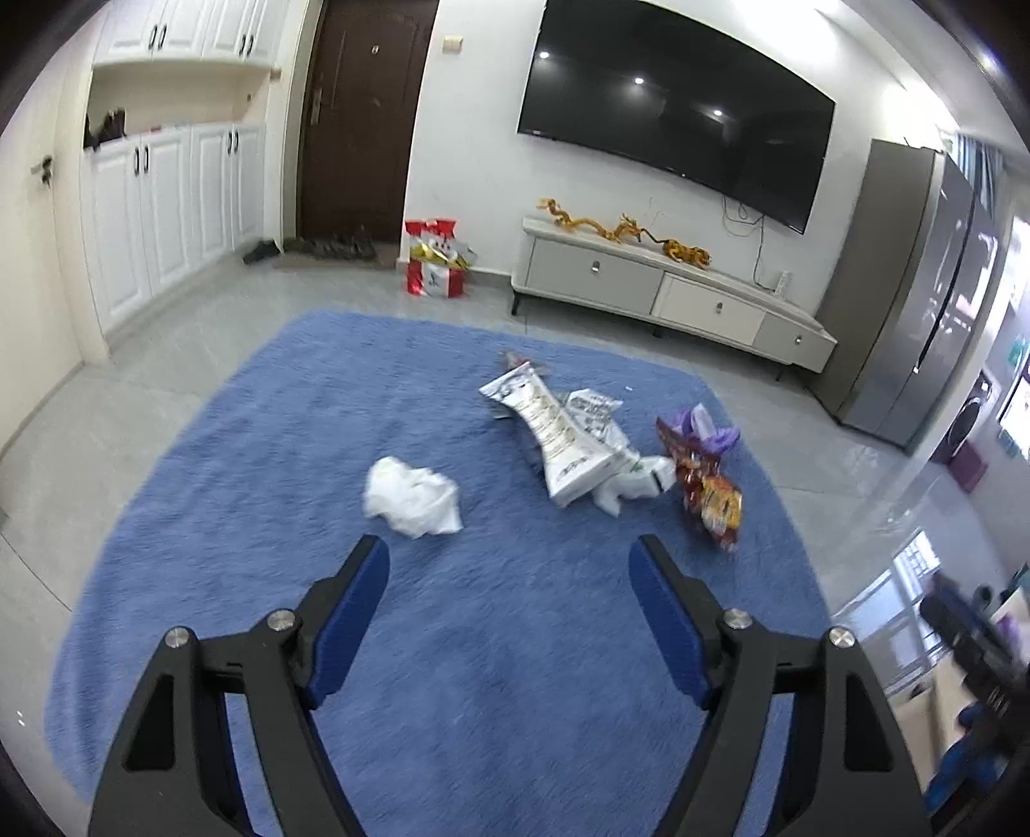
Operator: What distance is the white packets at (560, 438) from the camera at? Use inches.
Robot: Around 11.4 inches.
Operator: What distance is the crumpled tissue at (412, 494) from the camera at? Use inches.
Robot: Around 10.0 inches.
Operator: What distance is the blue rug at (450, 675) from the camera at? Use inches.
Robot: Around 7.4 inches.
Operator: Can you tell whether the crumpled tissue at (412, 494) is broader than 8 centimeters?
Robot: no
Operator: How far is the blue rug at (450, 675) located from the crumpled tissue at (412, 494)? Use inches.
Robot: That's roughly 4.7 inches.
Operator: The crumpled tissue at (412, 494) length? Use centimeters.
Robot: Somewhere around 6.8 centimeters.
